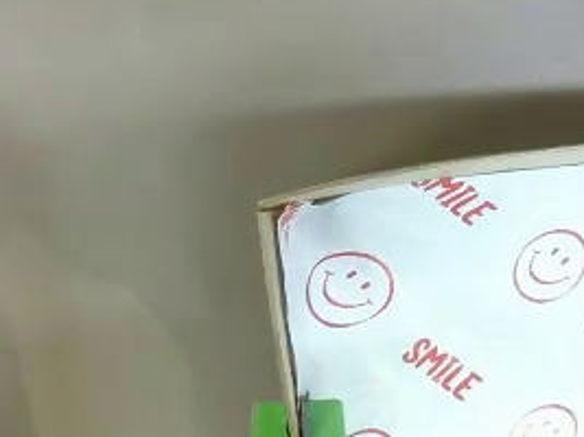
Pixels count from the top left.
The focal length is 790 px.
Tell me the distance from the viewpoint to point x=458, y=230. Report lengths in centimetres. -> 15.4 centimetres
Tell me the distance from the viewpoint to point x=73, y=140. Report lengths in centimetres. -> 15.4 centimetres
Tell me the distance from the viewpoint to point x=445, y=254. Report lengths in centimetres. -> 15.5 centimetres
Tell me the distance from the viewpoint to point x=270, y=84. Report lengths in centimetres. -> 15.3 centimetres
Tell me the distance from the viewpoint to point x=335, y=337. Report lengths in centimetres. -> 15.9 centimetres
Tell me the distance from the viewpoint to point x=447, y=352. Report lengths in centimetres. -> 16.2 centimetres
